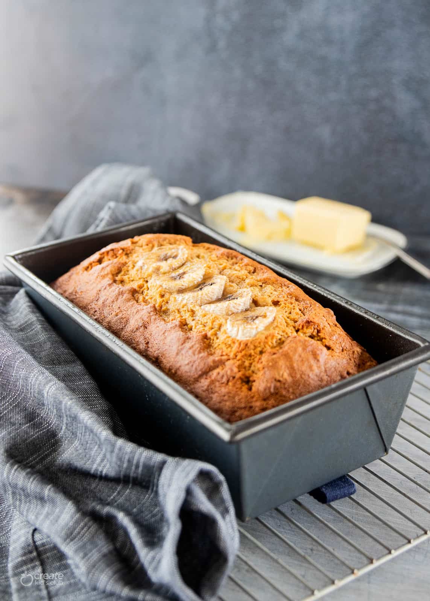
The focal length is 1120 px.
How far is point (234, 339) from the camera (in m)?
0.69
